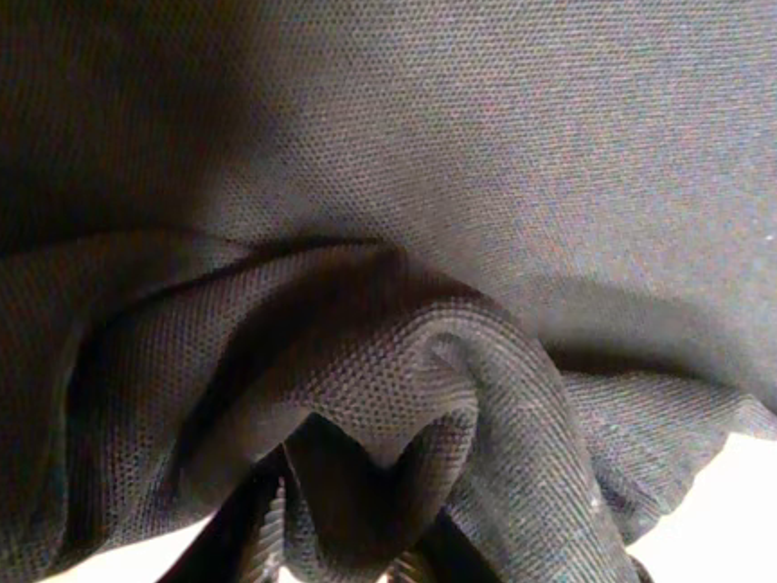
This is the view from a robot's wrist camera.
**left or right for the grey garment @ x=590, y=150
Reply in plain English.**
Compared with the jaws, the grey garment @ x=590, y=150 is off to the right.

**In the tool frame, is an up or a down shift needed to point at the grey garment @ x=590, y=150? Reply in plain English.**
In the gripper frame, the vertical direction toward the grey garment @ x=590, y=150 is up.

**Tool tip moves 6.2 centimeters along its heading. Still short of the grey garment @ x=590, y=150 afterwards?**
No

